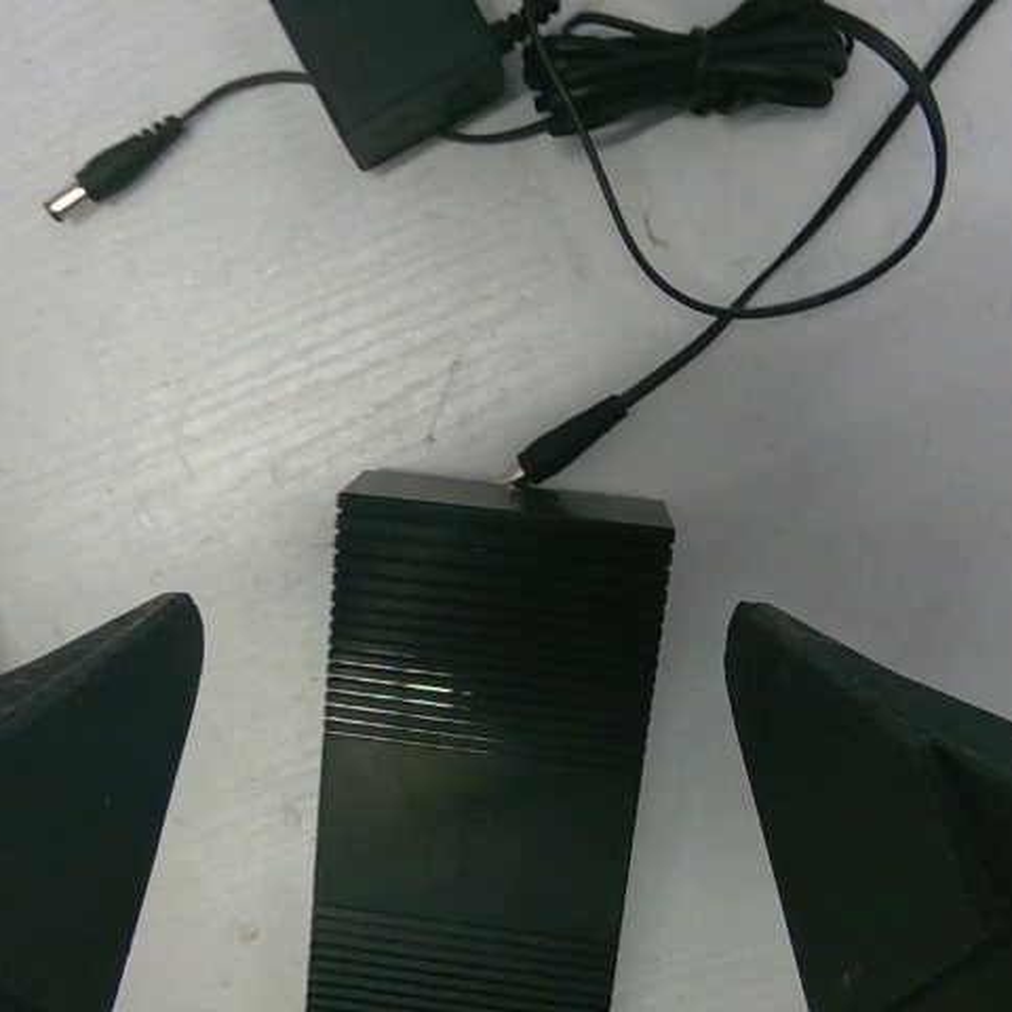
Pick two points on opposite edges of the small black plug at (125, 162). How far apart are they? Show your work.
Actual size ≈ 3.7 cm
Edges: (48, 214), (187, 121)
Apparent size = √((187 − 48)² + (214 − 121)²) = 167 px
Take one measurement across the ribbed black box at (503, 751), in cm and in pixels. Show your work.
Actual size ≈ 6.4 cm
Edges: (325, 740), (641, 761)
Apparent size = √((641 − 325)² + (761 − 740)²) = 317 px
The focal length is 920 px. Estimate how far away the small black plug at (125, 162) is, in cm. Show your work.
Depth = focal length × actual size / apparent size = 920 × 3.7 / 167 = 20.4 cm
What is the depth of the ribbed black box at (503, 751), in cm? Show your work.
Depth = focal length × actual size / apparent size = 920 × 6.4 / 317 = 18.6 cm
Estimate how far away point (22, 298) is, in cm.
21.1
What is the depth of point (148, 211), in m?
0.21
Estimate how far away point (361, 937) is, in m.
0.19
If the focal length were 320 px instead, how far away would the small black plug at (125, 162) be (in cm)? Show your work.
Depth = focal length × actual size / apparent size = 320 × 3.7 / 167 = 7.1 cm
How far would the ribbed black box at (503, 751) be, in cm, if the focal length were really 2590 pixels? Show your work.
Depth = focal length × actual size / apparent size = 2590 × 6.4 / 317 = 52.3 cm
